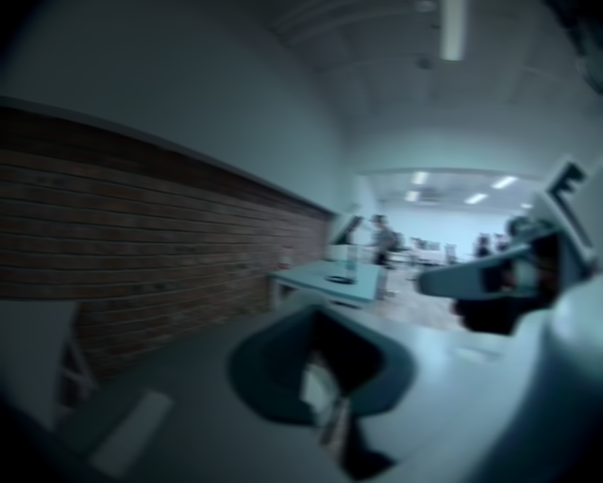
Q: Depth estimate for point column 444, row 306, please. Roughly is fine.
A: Roughly 1.9 meters.
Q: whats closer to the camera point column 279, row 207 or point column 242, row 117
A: It's point column 242, row 117.
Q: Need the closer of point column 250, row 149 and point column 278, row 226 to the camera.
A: It looks like point column 250, row 149 is nearer.
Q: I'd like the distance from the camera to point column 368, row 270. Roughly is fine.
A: I'd estimate 1.6 meters.
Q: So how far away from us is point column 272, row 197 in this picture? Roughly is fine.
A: About 1.2 meters.
